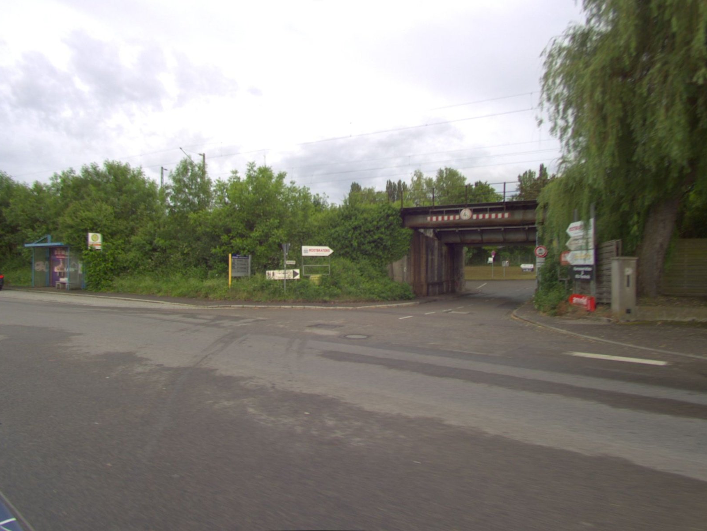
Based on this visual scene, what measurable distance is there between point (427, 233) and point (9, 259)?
34.0 metres

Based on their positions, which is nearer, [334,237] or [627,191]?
[627,191]

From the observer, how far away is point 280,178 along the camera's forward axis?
72.3 ft

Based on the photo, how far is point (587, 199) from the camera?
15450mm

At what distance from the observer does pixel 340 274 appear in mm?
22251

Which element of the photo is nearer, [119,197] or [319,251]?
[319,251]

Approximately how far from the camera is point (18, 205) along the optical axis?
31.3 metres

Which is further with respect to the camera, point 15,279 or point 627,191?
point 15,279

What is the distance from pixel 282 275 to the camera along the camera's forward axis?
2111 centimetres

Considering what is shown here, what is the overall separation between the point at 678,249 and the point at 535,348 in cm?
926

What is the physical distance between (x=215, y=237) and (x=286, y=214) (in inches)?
215

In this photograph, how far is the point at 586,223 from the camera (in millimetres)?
14333

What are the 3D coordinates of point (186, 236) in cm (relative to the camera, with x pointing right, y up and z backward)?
(-918, 158, -2361)

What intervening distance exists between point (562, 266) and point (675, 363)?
36.9 feet

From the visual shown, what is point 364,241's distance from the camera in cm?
2683

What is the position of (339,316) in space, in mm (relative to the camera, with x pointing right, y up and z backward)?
(-479, -1577, -14039)

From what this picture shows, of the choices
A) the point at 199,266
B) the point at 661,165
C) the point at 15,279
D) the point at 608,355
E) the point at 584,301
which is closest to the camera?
the point at 608,355

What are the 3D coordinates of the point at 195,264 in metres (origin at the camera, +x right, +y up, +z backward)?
(-8.82, 0.04, -23.94)

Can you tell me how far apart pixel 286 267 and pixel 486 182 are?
55012mm

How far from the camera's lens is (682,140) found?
9.98 m

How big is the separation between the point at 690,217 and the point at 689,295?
8.11 feet

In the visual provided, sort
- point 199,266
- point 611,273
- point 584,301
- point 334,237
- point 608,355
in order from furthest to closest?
point 334,237 → point 199,266 → point 584,301 → point 611,273 → point 608,355

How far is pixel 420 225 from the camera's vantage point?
2851cm
